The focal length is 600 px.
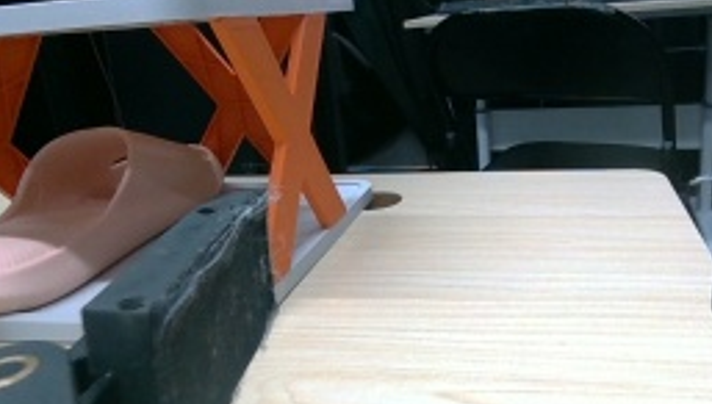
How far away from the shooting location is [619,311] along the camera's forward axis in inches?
11.72

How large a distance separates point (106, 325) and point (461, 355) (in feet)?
0.767

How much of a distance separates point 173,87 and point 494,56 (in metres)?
1.000

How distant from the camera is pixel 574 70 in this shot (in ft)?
3.305

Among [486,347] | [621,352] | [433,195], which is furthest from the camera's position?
[433,195]

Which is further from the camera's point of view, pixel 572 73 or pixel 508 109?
pixel 508 109

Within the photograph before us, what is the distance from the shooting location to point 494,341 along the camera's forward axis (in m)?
0.289

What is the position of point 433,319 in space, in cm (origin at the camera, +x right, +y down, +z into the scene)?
(4.2, 6.2, 31.7)

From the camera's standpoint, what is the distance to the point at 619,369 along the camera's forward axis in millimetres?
253

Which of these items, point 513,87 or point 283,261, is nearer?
point 283,261

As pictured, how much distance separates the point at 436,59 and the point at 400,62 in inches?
43.58

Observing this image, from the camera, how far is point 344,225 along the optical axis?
46.2cm

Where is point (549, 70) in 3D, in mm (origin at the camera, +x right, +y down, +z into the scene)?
(348, -236, 1036)

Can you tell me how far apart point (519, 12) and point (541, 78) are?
0.480 ft

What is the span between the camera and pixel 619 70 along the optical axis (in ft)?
3.141

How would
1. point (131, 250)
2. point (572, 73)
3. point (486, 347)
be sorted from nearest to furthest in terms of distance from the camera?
point (486, 347) → point (131, 250) → point (572, 73)

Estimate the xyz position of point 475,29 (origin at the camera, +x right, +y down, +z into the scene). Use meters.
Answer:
(0.212, -0.306, 1.036)

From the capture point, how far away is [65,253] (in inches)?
15.23

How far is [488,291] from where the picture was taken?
337mm

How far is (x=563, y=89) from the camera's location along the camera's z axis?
1.058 meters

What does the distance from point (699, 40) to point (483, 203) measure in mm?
1726

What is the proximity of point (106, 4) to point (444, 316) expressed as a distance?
21.9 centimetres

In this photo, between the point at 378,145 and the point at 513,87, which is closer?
the point at 513,87
